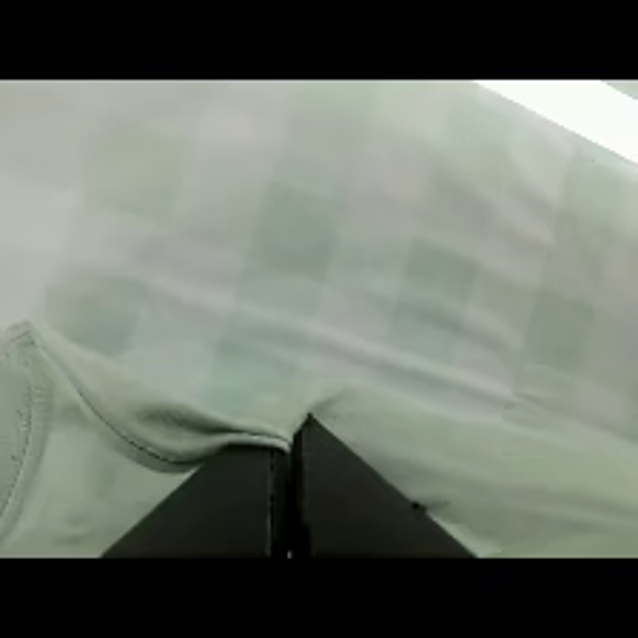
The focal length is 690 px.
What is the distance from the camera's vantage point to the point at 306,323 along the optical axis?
0.327 meters

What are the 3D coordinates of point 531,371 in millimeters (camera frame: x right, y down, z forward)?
(125, 22, 365)

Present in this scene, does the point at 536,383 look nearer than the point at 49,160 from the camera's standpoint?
No

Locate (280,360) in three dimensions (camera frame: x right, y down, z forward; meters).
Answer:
(-0.008, 0.014, 0.322)

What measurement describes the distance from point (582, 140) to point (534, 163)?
36 mm

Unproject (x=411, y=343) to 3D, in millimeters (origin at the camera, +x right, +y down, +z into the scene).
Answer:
(57, 7, 344)

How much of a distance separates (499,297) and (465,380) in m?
0.048

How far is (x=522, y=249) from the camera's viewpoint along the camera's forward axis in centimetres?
36.6

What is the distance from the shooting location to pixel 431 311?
348 mm

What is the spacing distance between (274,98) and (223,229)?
68mm

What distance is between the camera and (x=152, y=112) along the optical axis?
307 mm

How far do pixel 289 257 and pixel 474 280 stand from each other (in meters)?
0.101

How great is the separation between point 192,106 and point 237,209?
0.051 metres

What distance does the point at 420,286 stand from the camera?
34.7 centimetres

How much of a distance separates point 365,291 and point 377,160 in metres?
0.066

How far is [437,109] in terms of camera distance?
1.156ft

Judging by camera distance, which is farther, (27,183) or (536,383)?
(536,383)

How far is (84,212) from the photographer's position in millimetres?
296

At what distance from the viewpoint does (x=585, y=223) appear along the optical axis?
1.247 feet

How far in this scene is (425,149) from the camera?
0.350 metres
